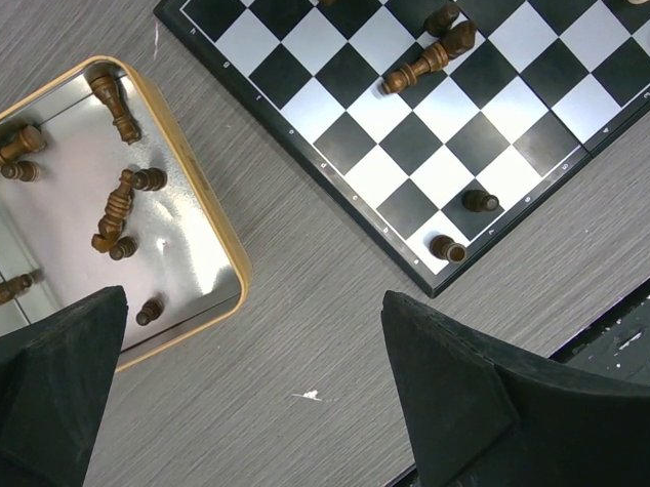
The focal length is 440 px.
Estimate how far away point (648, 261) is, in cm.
31.9
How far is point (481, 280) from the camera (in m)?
0.330
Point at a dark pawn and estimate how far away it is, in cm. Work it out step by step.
Pixel: (479, 202)
Endpoints: (462, 200), (497, 200)
Span in pixels = 497 - 462 = 35 px
Actual span ~ 2.4 cm
Distance = focal length * actual span / span in pixels = 440 * 2.4 / 35 = 30.2 cm
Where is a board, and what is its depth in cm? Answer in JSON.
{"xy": [503, 120], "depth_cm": 29.6}
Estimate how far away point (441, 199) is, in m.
0.307
